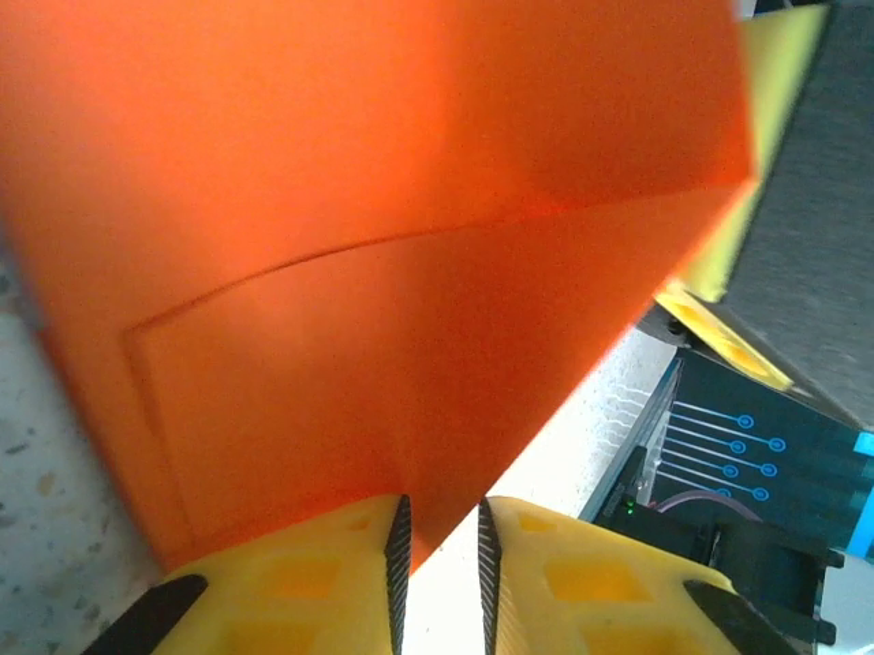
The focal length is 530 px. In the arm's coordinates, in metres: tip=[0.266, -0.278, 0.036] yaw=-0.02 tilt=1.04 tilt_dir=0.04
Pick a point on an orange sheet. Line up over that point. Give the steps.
Orange sheet: pixel (332, 239)
Going straight down, the gripper lands at: (443, 521)
Error right in the image ≈ -0.007 m
Error up in the image ≈ 0.051 m
Image right, in the arm's axes = (cos(yaw), sin(yaw)) = (cos(-0.02), sin(-0.02)) = (1.000, -0.020)
Image up, in the arm's axes = (-sin(yaw), cos(yaw)) = (0.020, 1.000)
Move = error right · image right + error up · image up = -0.007 · (1.000, -0.020) + 0.051 · (0.020, 1.000) = (-0.006, 0.051) m
New position = tip + move = (0.266, -0.278) + (-0.006, 0.051) = (0.260, -0.227) m
Length of the move = √((-0.006)² + 0.051²) = 0.051 m
Lined up before the move (within 0.02 m)? 0.051 ≥ 0.02, so no
